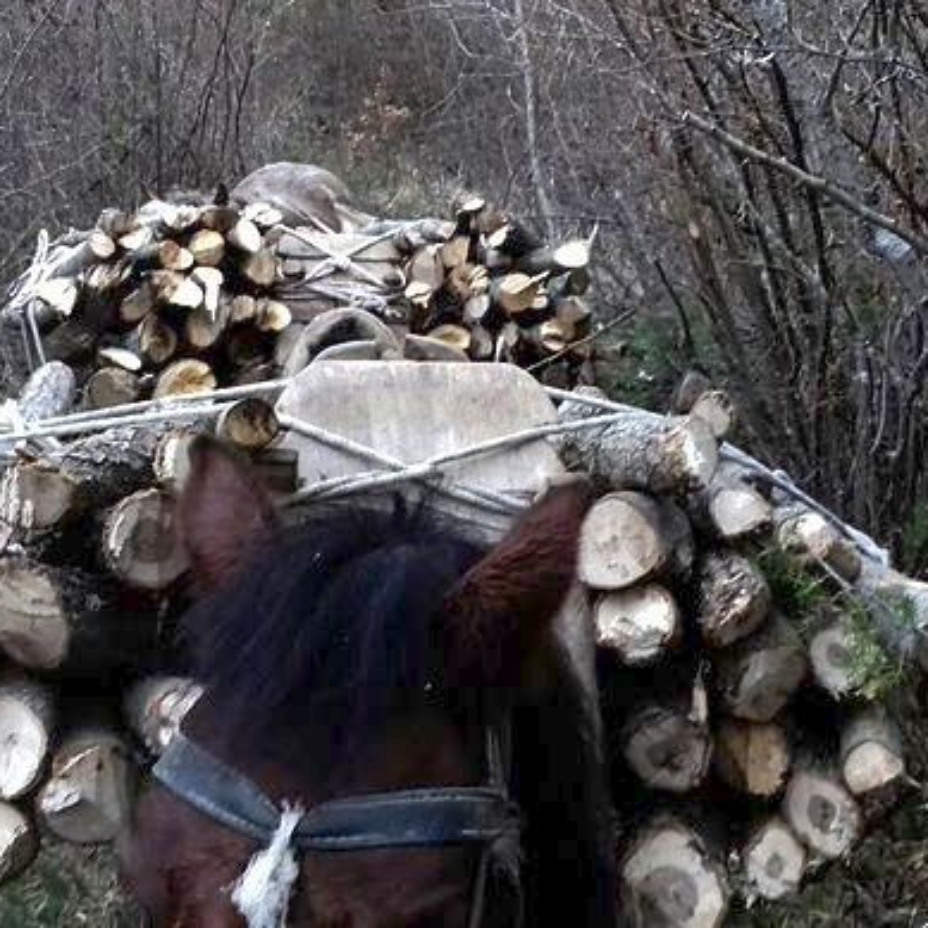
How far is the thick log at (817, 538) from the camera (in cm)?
283.6
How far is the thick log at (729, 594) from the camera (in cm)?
272.1
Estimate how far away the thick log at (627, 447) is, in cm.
283.6
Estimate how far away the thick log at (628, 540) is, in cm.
271.7
